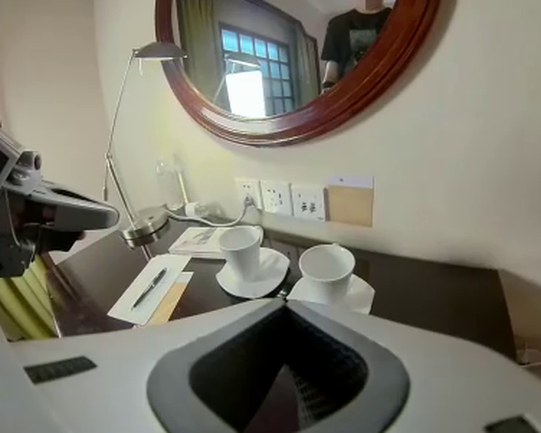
What distance is the spot at pixel column 433, row 74 from the camera at?
A: 25.1 centimeters B: 53.6 centimeters
A
How far is the spot at pixel column 337, row 202 beyond the spot at pixel column 95, row 213 as seen from the camera?
A: 117.4 centimeters B: 13.2 centimeters C: 56.7 centimeters D: 27.4 centimeters
D
Which is more close to camera, the spot at pixel column 291, row 62 or the spot at pixel column 331, row 43?
A: the spot at pixel column 331, row 43 B: the spot at pixel column 291, row 62
A
Is the spot at pixel column 392, row 189 nearer to the camera than the spot at pixel column 386, row 39, or the other way round?
A: the spot at pixel column 386, row 39 B: the spot at pixel column 392, row 189
A
I want to know how far the spot at pixel column 291, row 62 is from the spot at pixel column 331, row 43.
A: 19.6 centimeters B: 28.6 centimeters C: 9.2 centimeters D: 13.4 centimeters
C
The spot at pixel column 386, row 39 from the spot at pixel column 95, row 213, distance?
A: 91.1 centimeters B: 47.2 centimeters C: 24.5 centimeters
B
